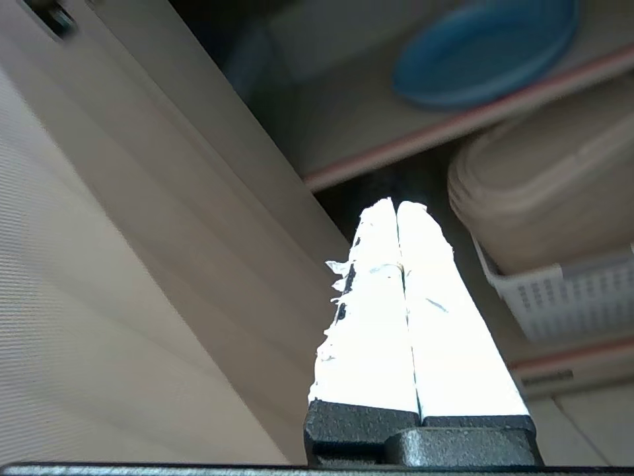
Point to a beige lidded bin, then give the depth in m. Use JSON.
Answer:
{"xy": [564, 172], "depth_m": 0.425}

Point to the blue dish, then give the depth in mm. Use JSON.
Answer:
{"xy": [485, 51], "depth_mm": 464}

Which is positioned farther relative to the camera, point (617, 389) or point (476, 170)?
point (617, 389)

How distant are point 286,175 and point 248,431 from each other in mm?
244

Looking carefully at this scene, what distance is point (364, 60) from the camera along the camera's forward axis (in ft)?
1.96

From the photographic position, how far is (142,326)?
0.24m

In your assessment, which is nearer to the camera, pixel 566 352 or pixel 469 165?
pixel 469 165

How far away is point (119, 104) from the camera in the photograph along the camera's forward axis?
26.6 cm

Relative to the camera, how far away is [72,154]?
23.0cm

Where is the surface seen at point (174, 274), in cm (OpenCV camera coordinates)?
(-8.4, 2.2, 26.7)

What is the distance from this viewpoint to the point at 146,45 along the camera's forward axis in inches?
12.01

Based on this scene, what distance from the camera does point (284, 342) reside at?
342 mm

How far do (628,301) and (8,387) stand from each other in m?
0.65

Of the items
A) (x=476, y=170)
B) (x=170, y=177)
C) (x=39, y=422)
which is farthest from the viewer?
(x=476, y=170)

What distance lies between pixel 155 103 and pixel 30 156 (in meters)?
0.10

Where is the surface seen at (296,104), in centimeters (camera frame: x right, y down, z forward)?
(-2.6, -18.7, 60.5)

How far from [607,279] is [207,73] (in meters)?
0.51

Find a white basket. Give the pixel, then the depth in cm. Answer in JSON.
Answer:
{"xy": [611, 291], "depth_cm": 51.5}

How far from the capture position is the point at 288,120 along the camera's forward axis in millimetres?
583

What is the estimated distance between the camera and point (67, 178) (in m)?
0.23
